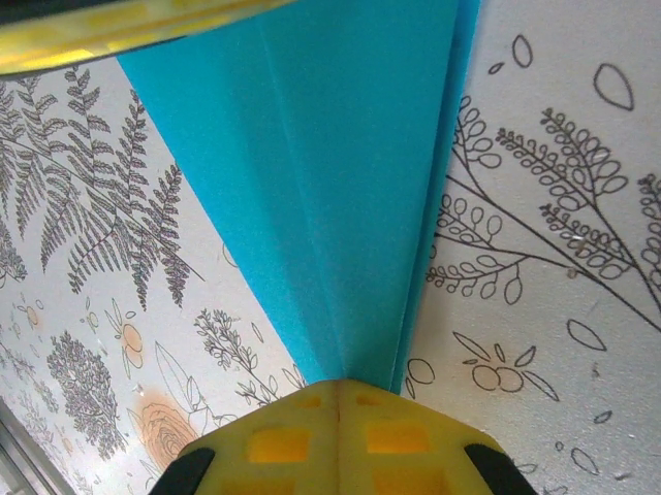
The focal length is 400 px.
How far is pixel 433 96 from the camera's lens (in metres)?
0.066

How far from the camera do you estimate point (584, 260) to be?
0.061 meters

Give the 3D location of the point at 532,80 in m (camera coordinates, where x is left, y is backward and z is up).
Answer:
(-0.029, -0.059, 0.024)

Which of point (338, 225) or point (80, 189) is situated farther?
point (80, 189)

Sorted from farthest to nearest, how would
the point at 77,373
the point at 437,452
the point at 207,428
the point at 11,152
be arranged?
the point at 77,373 → the point at 11,152 → the point at 207,428 → the point at 437,452

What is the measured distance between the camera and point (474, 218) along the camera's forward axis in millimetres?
68

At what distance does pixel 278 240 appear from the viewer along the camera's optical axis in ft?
0.282

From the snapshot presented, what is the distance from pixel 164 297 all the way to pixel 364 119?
86mm

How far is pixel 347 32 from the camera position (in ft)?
0.219

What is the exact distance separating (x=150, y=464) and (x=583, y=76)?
7.33 inches

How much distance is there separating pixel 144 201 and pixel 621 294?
0.115m

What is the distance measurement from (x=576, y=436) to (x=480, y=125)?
0.055 meters

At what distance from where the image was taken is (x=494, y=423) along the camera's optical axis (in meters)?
0.076

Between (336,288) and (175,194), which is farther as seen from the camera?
(175,194)

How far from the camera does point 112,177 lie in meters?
0.121

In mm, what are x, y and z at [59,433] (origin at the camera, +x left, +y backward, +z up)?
(142, -207, -97)

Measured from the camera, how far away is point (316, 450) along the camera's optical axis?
62 millimetres

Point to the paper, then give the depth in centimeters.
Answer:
(331,186), 7.7 centimeters
